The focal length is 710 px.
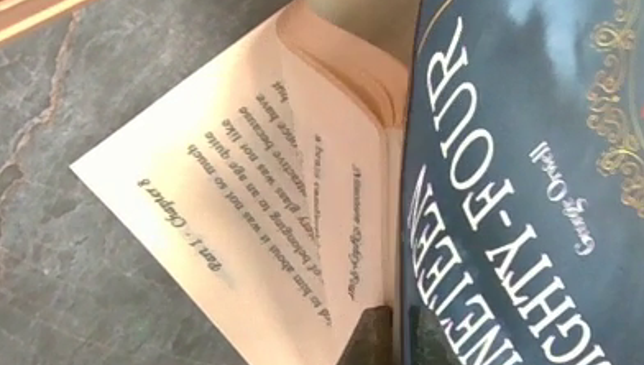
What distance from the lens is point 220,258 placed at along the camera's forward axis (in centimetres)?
19.3

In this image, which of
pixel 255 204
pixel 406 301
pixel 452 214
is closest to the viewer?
pixel 406 301

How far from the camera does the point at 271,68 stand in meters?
0.187

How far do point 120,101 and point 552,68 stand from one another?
108mm

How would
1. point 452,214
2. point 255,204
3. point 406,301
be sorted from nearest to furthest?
point 406,301 < point 452,214 < point 255,204

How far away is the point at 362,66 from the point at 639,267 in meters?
0.096

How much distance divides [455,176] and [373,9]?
1.94 inches

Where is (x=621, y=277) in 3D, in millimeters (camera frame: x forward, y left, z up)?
(188, -83, -26)

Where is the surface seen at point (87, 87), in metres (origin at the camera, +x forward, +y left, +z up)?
(0.187, 0.057, 0.023)

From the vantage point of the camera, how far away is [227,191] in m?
0.190

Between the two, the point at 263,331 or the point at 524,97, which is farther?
the point at 263,331

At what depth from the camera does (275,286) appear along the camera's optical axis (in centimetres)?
19.4

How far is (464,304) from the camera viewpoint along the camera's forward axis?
0.177 meters

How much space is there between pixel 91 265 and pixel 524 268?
113mm

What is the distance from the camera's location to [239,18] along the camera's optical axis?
185mm

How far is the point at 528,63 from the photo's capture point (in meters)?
0.171

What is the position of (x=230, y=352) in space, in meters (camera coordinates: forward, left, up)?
(0.196, 0.024, -0.047)

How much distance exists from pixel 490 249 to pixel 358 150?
0.044m

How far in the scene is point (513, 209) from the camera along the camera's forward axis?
0.176 metres

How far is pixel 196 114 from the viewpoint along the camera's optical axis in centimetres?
18.8

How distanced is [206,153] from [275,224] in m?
0.025

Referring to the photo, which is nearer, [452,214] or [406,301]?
[406,301]
